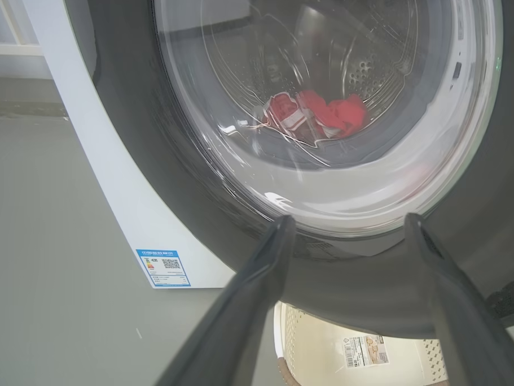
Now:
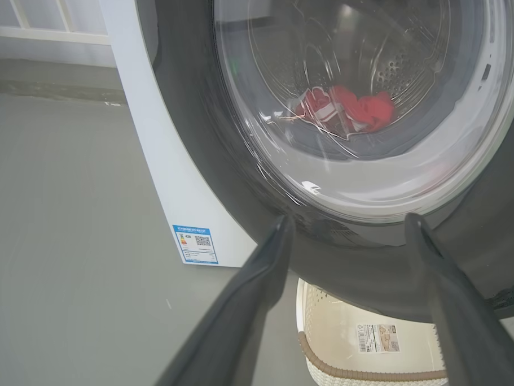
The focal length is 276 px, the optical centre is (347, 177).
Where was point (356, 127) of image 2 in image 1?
[328, 133]
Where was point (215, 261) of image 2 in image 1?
[188, 284]
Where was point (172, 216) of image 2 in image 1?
[133, 239]
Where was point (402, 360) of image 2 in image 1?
[392, 378]
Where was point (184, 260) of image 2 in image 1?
[153, 285]
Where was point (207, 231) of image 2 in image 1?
[175, 253]
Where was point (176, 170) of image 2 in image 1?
[132, 190]
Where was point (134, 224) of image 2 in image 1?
[97, 248]
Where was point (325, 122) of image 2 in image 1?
[293, 131]
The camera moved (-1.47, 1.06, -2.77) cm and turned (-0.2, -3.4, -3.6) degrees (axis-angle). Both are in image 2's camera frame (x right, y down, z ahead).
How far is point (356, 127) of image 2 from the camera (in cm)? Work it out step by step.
Same point in image 1: (328, 133)
Lens distortion: small
Corrected for the turn = (328, 133) rotated by (0.2, 3.4, 3.6) degrees = (347, 132)
Parallax in x = 347 - 356 = -9 px, too small to triangulate
Estimated depth ≈ 48.5 cm
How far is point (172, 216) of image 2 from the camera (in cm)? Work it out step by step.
Same point in image 1: (133, 239)
Lens distortion: too large to triangulate
Estimated depth ≈ 50.6 cm
